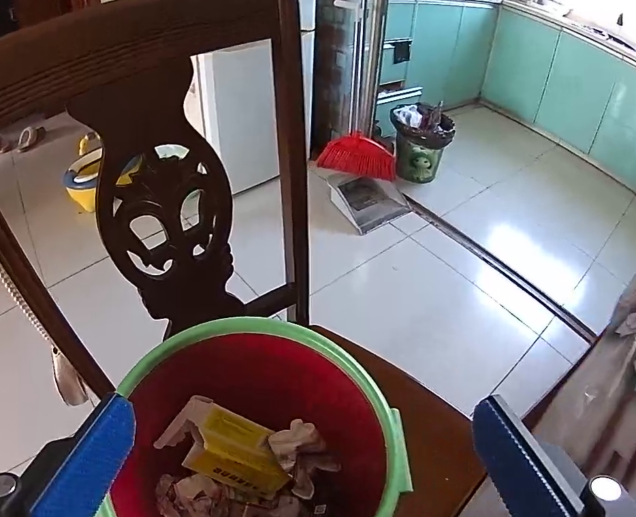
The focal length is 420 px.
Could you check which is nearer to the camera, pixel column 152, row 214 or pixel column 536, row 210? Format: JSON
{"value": "pixel column 152, row 214"}

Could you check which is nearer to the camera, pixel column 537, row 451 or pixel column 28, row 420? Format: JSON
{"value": "pixel column 537, row 451"}

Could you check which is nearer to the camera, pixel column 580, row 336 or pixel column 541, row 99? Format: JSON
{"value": "pixel column 580, row 336"}

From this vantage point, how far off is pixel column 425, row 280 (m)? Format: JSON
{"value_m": 1.36}

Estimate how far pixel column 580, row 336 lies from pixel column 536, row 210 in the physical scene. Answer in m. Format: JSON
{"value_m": 0.70}

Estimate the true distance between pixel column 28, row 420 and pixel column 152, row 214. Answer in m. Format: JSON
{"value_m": 0.93}

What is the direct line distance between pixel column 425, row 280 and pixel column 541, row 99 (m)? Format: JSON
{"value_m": 1.72}

